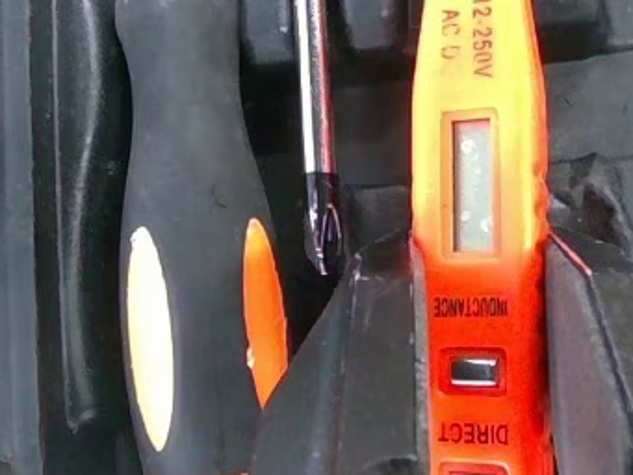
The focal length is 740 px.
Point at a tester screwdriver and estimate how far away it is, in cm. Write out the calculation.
Location: (476, 121)
Edges: (413, 162), (546, 159)
Apparent size = sqrt((546 - 413)^2 + (162 - 159)^2) = 133 px
Actual size: about 1.7 cm
Depth = focal length * actual size / apparent size = 740 * 1.7 / 133 = 9.5 cm
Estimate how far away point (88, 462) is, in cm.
10.0
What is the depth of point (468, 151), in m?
0.092
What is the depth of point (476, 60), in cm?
9.4
